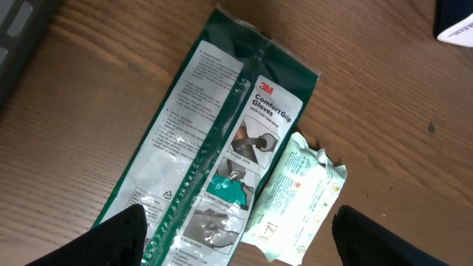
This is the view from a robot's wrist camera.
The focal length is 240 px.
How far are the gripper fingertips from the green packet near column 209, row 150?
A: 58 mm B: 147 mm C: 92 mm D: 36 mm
B
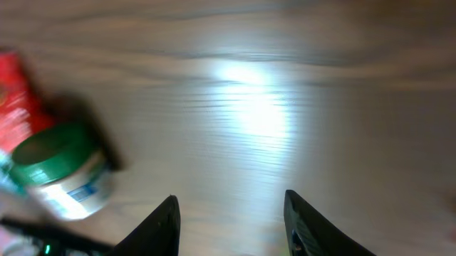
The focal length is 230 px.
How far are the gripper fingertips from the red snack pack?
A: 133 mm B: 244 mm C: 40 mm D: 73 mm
B
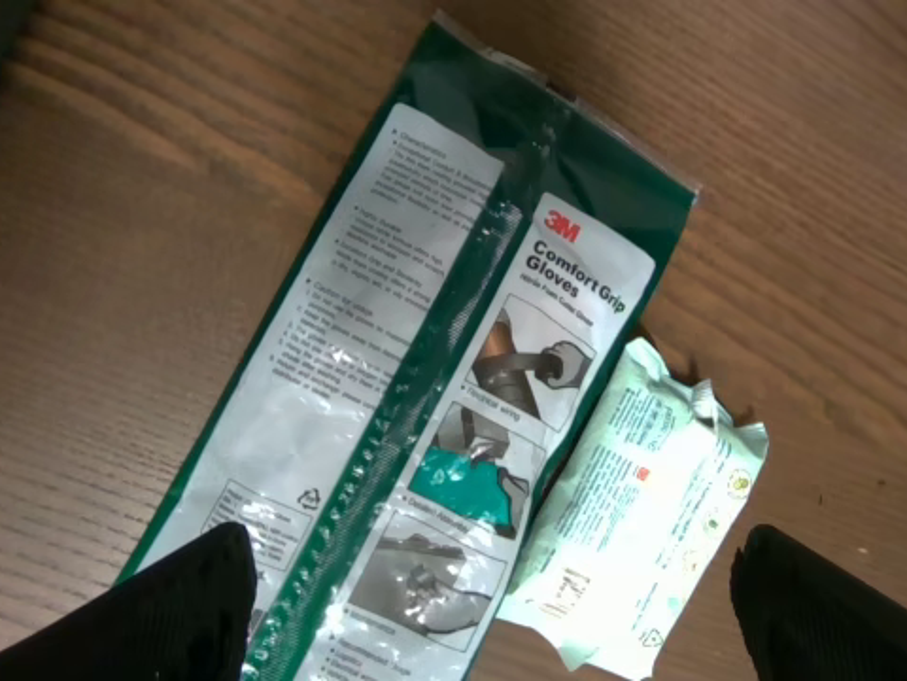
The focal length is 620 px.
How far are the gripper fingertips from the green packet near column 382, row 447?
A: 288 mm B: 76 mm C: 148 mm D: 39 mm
C
